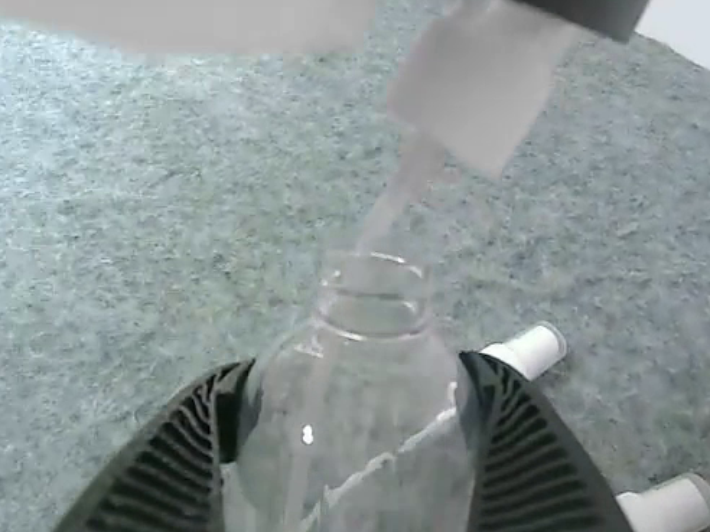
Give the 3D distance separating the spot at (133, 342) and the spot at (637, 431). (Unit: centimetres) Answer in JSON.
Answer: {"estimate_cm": 19}
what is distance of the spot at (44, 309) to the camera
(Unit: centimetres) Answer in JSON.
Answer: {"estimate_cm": 27}
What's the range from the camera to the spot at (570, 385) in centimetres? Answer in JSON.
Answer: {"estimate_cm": 25}
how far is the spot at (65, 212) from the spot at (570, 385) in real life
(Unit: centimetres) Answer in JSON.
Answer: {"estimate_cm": 23}
